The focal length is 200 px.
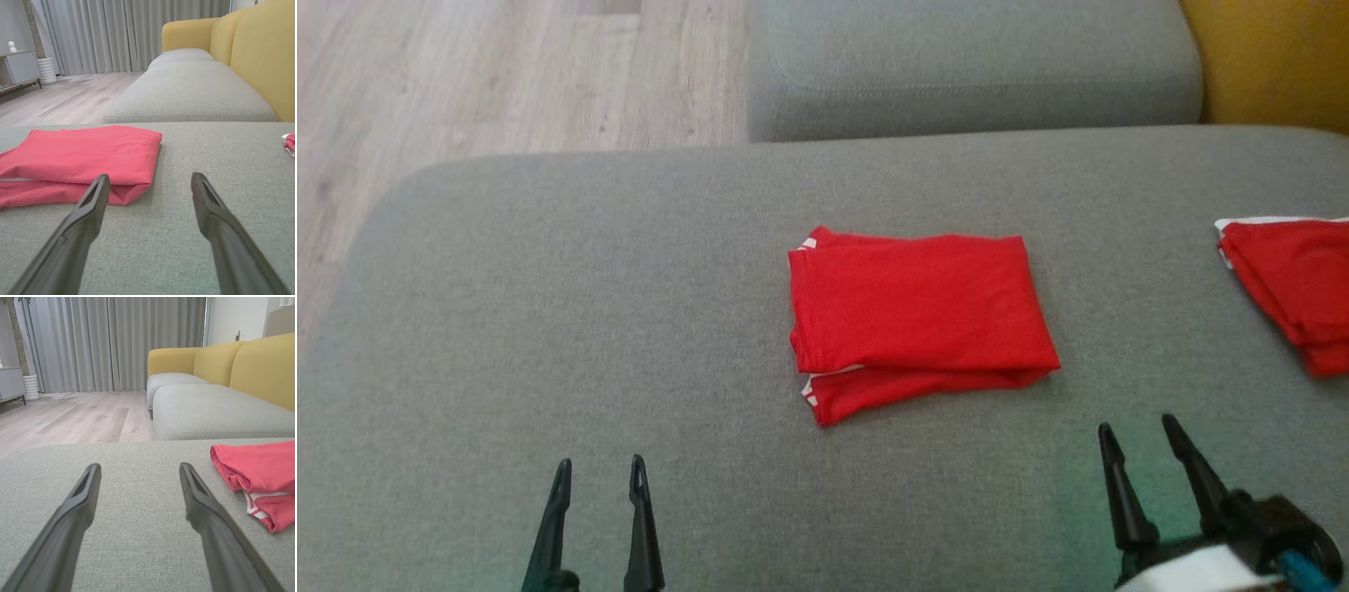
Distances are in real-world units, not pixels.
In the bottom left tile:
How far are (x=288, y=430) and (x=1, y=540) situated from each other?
787mm

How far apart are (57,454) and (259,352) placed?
1292mm

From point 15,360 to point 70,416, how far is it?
1.769m

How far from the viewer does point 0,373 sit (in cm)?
216.3

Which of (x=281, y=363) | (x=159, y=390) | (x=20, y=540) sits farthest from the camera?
(x=159, y=390)

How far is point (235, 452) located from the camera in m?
0.316

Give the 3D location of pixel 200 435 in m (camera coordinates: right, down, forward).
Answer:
(0.171, -0.028, 0.657)

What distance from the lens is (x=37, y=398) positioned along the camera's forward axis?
2.995 meters

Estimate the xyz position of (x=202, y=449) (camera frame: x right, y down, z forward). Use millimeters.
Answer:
(113, 10, 419)

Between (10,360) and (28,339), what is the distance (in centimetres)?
72.3

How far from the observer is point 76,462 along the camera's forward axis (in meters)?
0.385

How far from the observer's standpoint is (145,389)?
367.4cm

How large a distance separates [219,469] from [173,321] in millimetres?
3608

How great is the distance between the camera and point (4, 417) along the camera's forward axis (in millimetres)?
2102

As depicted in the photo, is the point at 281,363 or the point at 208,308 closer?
the point at 281,363

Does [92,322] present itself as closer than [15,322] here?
No

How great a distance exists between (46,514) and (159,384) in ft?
5.456

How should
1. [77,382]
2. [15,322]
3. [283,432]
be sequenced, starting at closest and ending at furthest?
[283,432] < [15,322] < [77,382]

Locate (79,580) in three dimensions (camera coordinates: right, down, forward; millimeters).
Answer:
(-63, 127, 174)

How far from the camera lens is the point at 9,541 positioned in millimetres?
214

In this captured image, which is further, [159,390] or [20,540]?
[159,390]

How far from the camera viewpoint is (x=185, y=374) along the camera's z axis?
249.4cm

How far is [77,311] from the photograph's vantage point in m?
3.191
